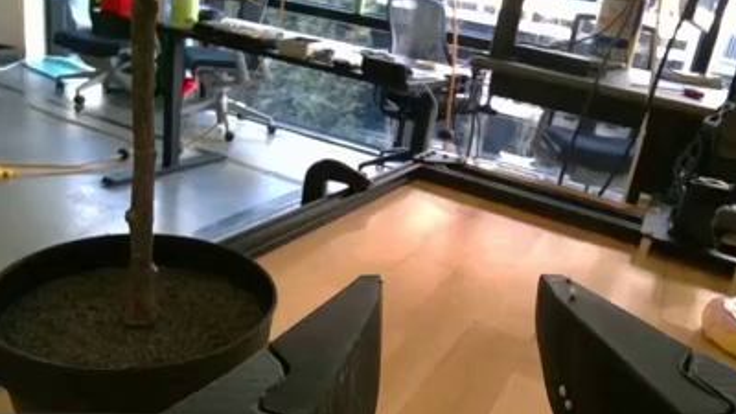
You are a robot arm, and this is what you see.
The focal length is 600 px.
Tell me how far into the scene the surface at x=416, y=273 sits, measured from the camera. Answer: 22.4 inches.
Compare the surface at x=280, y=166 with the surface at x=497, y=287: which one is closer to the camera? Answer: The surface at x=497, y=287.
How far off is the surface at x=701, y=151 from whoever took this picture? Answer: 26.4 inches.
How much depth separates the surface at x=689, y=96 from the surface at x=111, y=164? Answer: 106.1 inches.
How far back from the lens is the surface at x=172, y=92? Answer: 141.8 inches.
